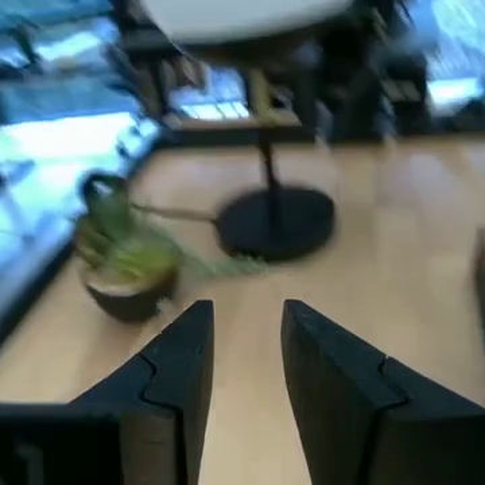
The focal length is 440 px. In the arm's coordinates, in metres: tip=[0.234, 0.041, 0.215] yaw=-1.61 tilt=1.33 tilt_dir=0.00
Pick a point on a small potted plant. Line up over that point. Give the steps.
Small potted plant: pixel (120, 263)
Spot straight below the gripper: below the image
Error right in the image ~ -0.123 m
Error up in the image ~ 0.264 m
Image right, in the arm's axes = (cos(yaw), sin(yaw)) = (cos(-1.61), sin(-1.61)) = (-0.039, -0.999)
Image up, in the arm's axes = (-sin(yaw), cos(yaw)) = (0.999, -0.039)
Move = error right * image right + error up * image up = -0.123 * (-0.039, -0.999) + 0.264 * (0.999, -0.039) = (0.269, 0.113) m
New position = tip + move = (0.234, 0.041) + (0.269, 0.113) = (0.503, 0.154) m
Distance to move = sqrt(0.269**2 + 0.113**2) = 0.292 m
Lined up already (within 0.02 m)? 0.292 >= 0.02, so no
